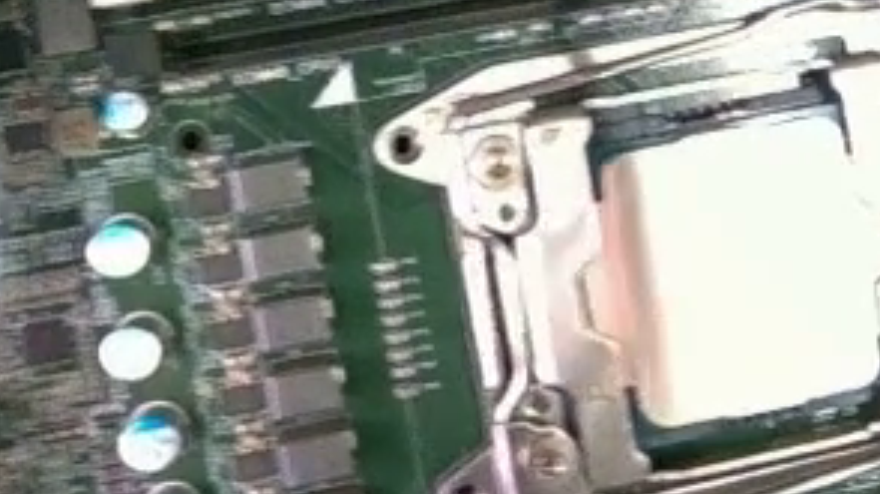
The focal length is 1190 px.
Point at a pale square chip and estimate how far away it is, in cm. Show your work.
Pixel: (743, 264)
Endpoints: (705, 130), (775, 409)
Size in the image = sqrt((775 - 705)^2 + (409 - 130)^2) = 288 px
True size: about 4.4 cm
Depth = focal length * true size / size in the image = 1190 * 4.4 / 288 = 18.2 cm
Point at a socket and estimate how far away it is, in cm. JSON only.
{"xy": [519, 381], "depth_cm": 18.0}
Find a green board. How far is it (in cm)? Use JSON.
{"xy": [40, 249], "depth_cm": 17.7}
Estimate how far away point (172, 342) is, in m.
0.178
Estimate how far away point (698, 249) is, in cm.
18.0
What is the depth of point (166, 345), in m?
0.177
